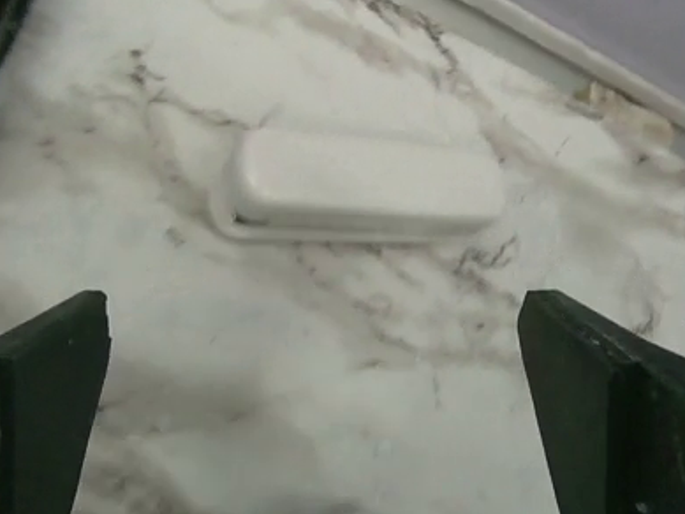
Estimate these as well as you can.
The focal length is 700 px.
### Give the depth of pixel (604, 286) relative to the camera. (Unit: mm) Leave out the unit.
310

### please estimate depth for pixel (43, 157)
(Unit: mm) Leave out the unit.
231

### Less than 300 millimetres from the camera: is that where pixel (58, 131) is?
yes

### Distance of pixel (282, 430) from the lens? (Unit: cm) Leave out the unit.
24.3

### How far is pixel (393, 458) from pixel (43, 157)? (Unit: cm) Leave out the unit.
16.2

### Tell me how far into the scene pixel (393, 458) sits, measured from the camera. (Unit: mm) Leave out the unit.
256

